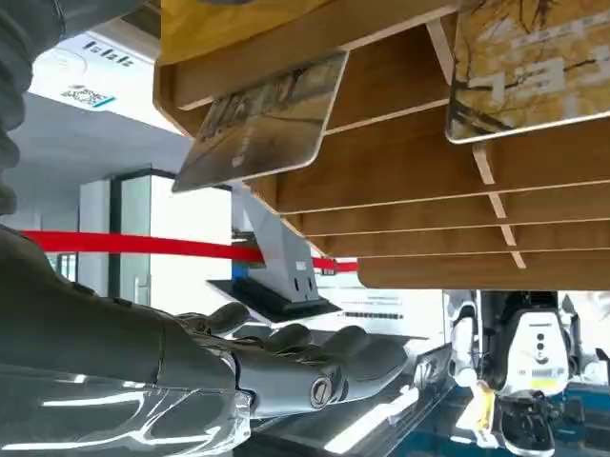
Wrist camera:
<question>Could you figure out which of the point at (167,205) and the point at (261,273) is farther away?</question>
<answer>The point at (167,205)</answer>
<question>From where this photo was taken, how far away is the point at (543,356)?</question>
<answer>1.78 m</answer>
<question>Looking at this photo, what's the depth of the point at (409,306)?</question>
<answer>7.57 m</answer>
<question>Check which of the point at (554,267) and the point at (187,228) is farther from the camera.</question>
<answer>The point at (187,228)</answer>
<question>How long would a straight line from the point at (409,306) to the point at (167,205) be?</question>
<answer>5.41 m</answer>
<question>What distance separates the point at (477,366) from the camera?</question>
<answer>1.86 m</answer>
